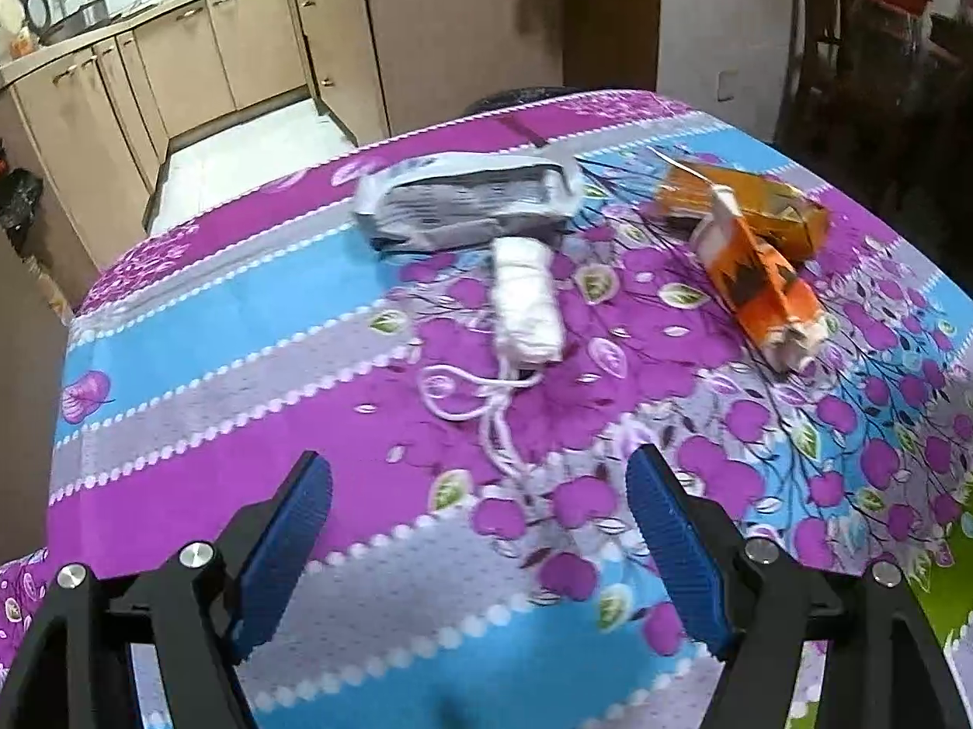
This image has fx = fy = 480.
Using the camera axes x right, y forward, z up, what are the x, y, z coordinates of the grey-white plastic package in inches?
(-0.2, 9.9, 3.0)
